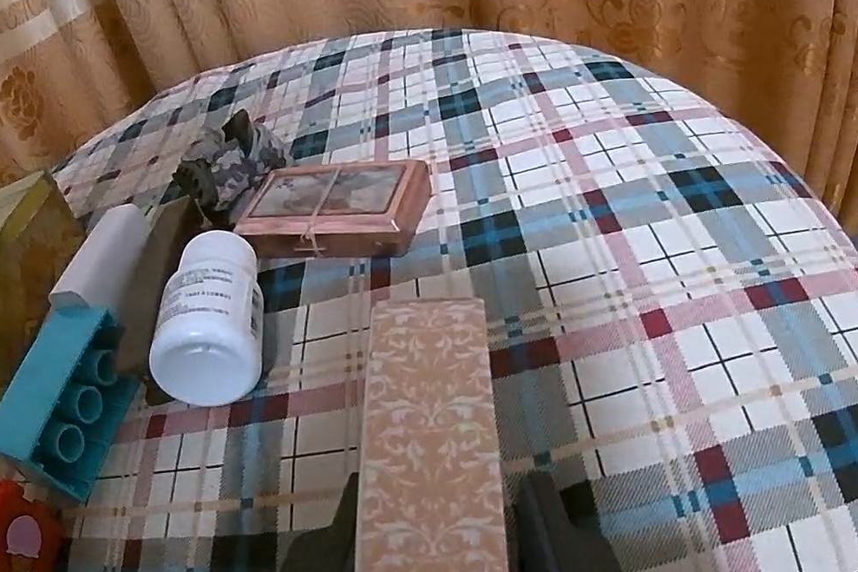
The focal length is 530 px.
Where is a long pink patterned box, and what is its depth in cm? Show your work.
Location: (432, 474)
Edges: (359, 471), (501, 471)
Apparent span = 501 - 359 = 142 px
True span ≈ 2.4 cm
Distance from the camera = focal length * true span / apparent span = 530 * 2.4 / 142 = 9.0 cm
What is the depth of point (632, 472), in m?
0.120
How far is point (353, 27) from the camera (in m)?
0.391
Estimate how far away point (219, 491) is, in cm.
14.4
